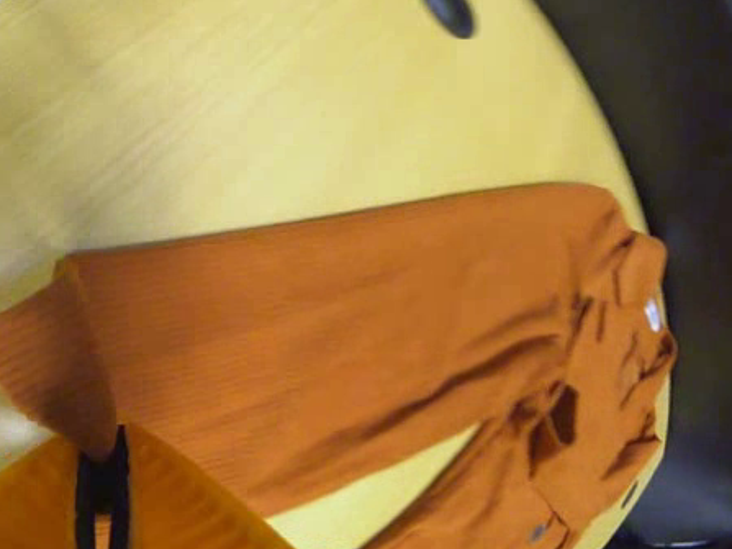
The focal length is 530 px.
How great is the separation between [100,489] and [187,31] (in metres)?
0.189

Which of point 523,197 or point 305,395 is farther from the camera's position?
point 523,197

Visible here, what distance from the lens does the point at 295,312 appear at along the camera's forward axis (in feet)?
0.697

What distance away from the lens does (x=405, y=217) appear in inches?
10.04

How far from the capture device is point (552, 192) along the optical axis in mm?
363

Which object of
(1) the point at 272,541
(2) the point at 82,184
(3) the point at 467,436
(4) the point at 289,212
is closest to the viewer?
(1) the point at 272,541

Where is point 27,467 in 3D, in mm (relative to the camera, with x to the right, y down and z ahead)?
(-75, 57, 101)

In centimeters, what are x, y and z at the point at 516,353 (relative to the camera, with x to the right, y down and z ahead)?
(9.9, 5.5, 32.1)

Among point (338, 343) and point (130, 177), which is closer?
point (130, 177)

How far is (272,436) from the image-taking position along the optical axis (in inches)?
8.27

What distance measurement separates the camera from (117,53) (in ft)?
0.532

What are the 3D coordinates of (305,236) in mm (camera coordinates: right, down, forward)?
(-25, -17, 215)

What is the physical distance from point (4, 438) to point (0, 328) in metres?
0.049

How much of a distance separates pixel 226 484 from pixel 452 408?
0.438ft

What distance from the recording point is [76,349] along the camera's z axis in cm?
14.5

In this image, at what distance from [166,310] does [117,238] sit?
0.034m

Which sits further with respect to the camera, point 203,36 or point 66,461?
point 203,36

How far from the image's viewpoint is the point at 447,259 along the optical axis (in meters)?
0.278

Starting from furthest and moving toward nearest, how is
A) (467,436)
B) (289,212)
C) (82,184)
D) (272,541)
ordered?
(467,436) > (289,212) > (82,184) > (272,541)

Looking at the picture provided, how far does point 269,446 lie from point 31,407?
4.16 inches

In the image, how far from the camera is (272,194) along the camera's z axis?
0.676ft

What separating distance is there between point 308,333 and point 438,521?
183 mm

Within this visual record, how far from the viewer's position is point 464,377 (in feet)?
0.950
